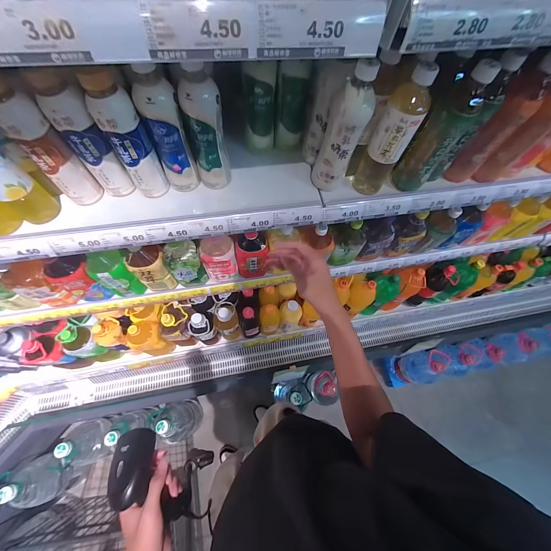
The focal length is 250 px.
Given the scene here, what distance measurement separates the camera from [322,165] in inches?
18.63

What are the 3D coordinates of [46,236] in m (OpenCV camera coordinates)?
(-0.408, -0.070, 0.437)

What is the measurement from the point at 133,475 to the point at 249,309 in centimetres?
58.1

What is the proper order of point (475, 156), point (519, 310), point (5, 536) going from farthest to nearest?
point (519, 310), point (5, 536), point (475, 156)

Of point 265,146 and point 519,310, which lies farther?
point 519,310

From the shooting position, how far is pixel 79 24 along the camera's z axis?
0.674 ft

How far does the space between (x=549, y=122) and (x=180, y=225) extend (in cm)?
68.1

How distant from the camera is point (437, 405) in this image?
4.677 feet

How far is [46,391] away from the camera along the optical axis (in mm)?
1032

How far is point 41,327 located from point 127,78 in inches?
35.61

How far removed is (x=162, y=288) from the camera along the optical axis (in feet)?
2.459

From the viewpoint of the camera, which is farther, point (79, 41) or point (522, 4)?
point (522, 4)

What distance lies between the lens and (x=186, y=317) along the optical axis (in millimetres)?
862

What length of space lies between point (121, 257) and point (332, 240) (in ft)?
1.798

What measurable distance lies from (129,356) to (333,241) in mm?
954

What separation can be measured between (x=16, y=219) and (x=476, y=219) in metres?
1.098

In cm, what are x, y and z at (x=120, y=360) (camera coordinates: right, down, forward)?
(-65.1, 35.5, 102.8)

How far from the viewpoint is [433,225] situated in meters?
0.692

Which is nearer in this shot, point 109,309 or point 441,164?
point 441,164

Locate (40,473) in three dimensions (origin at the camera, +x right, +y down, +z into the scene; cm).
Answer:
(-98.8, 83.2, 103.3)

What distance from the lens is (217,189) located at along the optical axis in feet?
1.650

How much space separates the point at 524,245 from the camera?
91.8cm

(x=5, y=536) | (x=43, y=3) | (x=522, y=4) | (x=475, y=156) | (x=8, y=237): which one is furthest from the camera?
(x=5, y=536)
